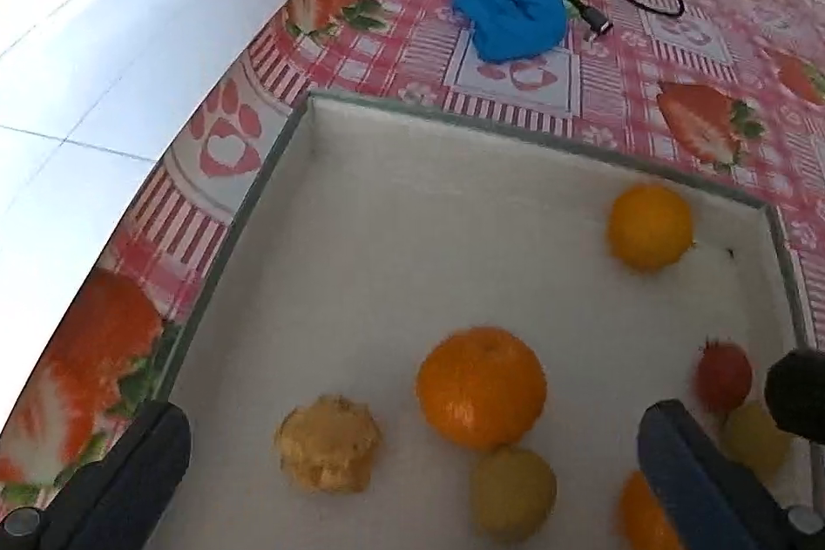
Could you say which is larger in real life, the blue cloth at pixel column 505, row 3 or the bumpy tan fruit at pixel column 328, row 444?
the blue cloth
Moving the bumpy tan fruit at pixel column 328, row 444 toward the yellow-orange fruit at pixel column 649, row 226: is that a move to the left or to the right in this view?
right
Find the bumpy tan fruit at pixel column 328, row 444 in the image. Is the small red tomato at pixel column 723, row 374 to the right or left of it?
right
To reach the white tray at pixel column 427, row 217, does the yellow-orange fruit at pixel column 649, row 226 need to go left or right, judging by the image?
left
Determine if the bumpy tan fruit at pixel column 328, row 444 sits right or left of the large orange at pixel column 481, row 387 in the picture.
left
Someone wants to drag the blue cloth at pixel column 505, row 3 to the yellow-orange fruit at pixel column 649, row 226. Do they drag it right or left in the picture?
right
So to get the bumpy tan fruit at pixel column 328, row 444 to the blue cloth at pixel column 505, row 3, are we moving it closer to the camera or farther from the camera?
farther
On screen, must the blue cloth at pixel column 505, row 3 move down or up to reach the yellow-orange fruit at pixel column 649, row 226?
down
